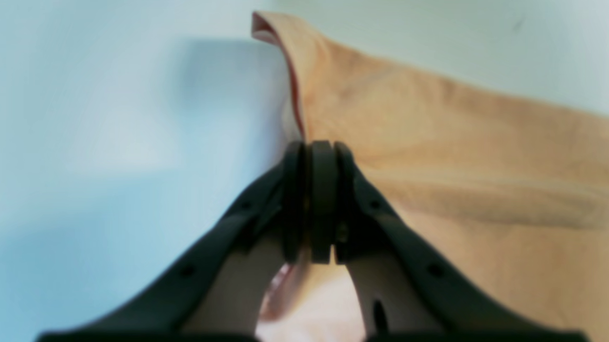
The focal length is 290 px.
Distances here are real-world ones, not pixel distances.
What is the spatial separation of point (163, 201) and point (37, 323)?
0.075 meters

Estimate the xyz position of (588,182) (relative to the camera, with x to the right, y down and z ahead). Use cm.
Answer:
(17.9, 0.7, 17.1)

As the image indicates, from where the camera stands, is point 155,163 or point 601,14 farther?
point 601,14

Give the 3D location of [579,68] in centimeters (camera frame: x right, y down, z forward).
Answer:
(19.7, -7.4, 19.6)

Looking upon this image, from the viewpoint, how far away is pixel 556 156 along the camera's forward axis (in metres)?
0.172

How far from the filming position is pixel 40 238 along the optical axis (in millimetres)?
135

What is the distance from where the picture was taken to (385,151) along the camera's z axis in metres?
0.158

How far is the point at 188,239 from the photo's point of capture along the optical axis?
143 mm

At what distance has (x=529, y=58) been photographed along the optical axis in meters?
0.191

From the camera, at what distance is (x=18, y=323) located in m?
0.128

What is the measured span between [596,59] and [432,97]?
14.7 cm

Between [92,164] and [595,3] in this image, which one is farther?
[595,3]

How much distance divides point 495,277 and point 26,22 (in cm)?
28.9

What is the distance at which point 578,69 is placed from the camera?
0.196 metres

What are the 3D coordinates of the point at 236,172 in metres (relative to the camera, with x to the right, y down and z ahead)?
(-0.035, 0.001, 0.152)

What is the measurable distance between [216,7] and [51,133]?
107 millimetres

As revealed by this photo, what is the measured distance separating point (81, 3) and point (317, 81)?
0.431 ft

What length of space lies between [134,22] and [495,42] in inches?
8.75

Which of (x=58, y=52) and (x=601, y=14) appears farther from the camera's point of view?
(x=601, y=14)

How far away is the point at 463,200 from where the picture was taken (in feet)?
0.515

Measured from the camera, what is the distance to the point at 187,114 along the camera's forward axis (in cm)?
15.3
